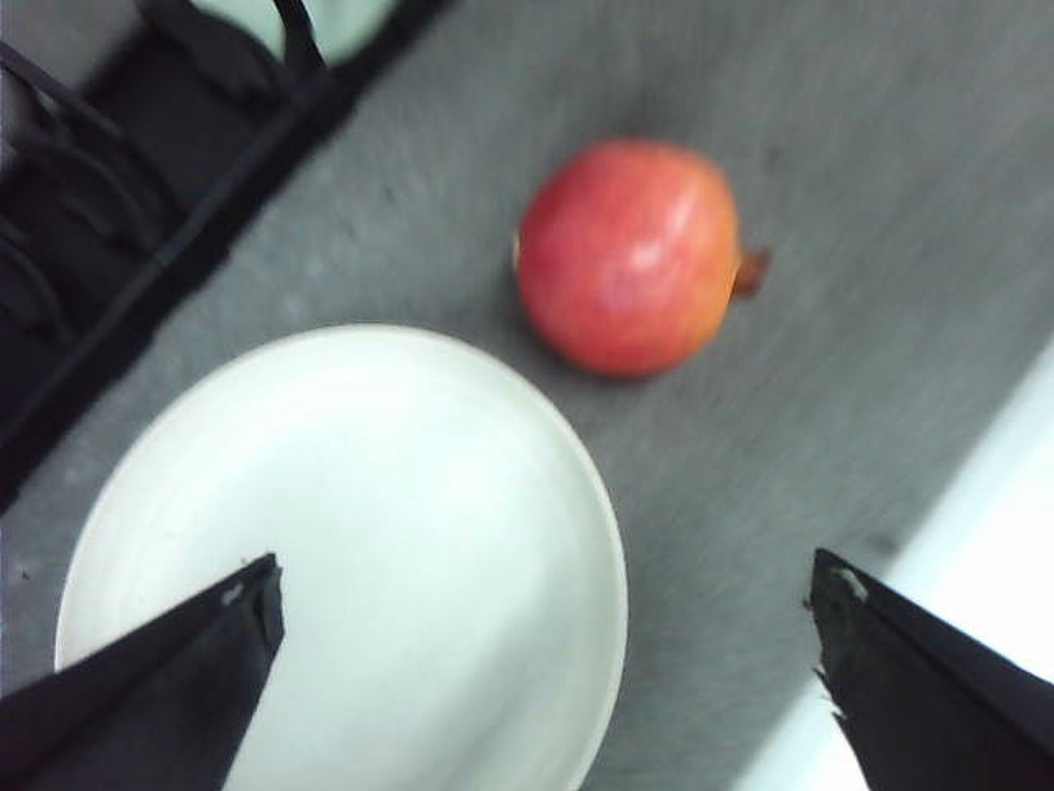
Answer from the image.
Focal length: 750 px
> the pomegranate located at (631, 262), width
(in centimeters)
Around 8.3 centimeters
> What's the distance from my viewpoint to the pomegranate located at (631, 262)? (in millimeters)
Around 242 millimeters
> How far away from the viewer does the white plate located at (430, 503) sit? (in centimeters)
Around 29.0 centimeters
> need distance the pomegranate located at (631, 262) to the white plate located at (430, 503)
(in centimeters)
Around 12.2 centimeters
